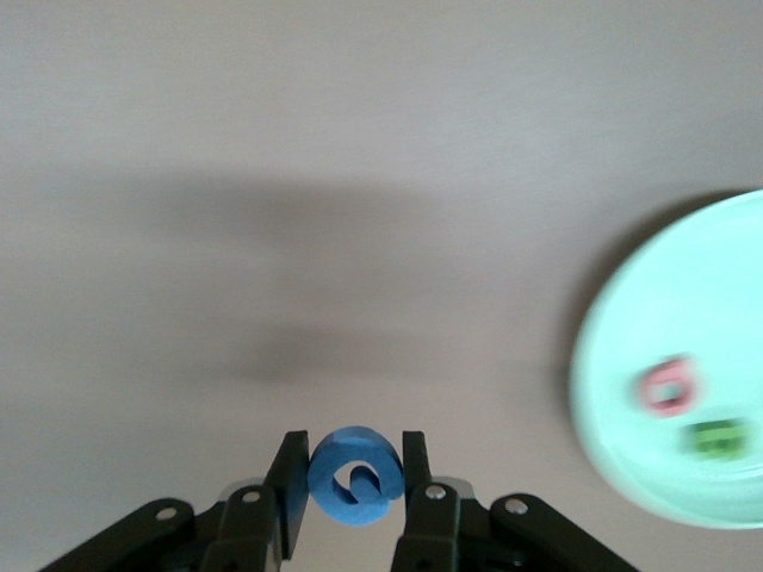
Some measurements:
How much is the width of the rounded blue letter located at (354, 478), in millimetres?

31 mm

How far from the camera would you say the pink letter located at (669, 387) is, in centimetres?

26.9 cm

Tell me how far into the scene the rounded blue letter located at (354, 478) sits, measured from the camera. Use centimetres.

15.1 cm

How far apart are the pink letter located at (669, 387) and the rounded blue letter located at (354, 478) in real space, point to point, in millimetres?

213 mm

